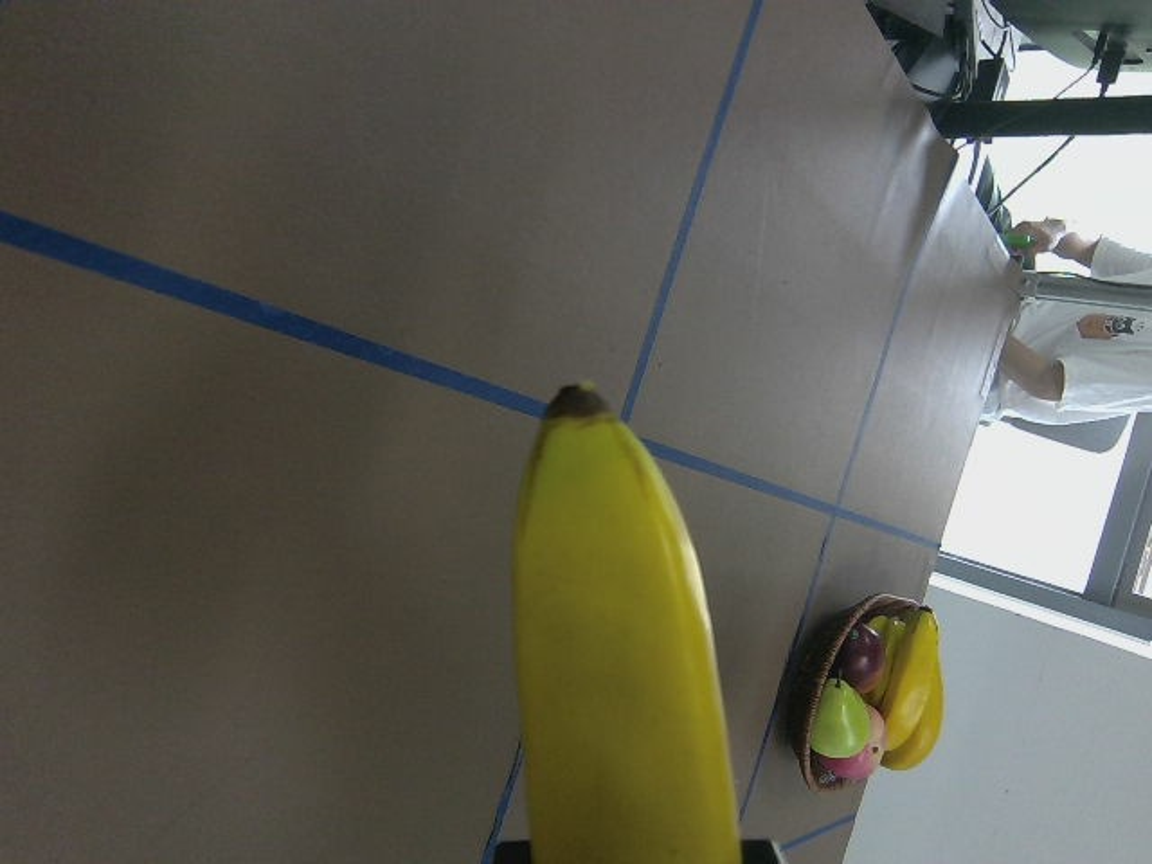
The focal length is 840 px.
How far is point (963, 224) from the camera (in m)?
0.958
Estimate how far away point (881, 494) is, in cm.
95.7
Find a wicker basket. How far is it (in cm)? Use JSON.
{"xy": [825, 639], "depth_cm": 87.9}
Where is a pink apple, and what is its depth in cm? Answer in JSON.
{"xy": [857, 765], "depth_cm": 89.0}
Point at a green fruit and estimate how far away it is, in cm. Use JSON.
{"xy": [841, 724], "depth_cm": 83.6}
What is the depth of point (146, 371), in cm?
32.9
